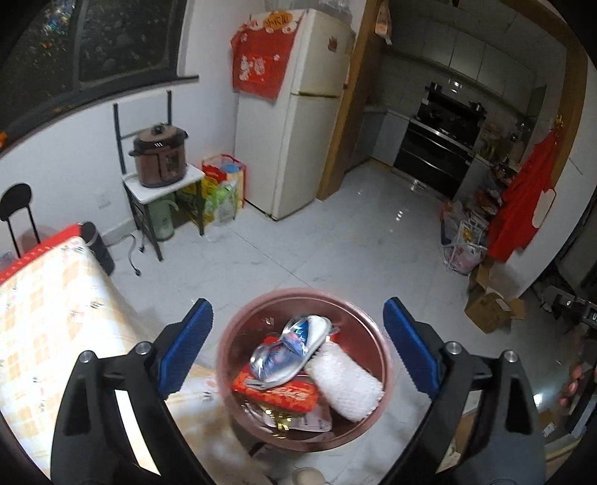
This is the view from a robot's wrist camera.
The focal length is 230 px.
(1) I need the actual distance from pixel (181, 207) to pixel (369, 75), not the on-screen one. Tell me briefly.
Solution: Pixel (181, 207) and pixel (369, 75) sit about 5.3 ft from each other.
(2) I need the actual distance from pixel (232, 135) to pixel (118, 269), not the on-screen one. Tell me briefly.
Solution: Pixel (232, 135) and pixel (118, 269) sit about 4.0 ft from each other.
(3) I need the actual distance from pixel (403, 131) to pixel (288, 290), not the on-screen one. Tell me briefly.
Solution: Pixel (403, 131) and pixel (288, 290) sit about 9.1 ft from each other.
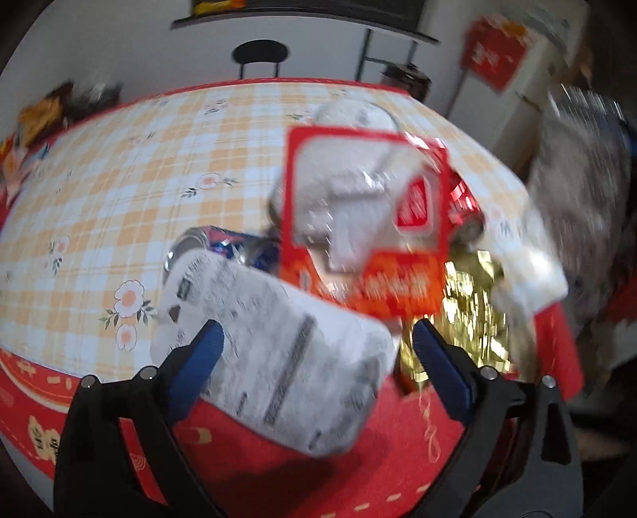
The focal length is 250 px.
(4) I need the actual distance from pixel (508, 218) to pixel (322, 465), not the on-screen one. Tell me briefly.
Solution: Pixel (508, 218) and pixel (322, 465) sit about 1.3 ft from each other.
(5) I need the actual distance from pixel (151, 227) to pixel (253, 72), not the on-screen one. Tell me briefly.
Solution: Pixel (151, 227) and pixel (253, 72) sit about 4.1 ft from each other.
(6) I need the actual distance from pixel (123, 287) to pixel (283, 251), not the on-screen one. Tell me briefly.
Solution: Pixel (123, 287) and pixel (283, 251) sit about 0.6 ft from each other.
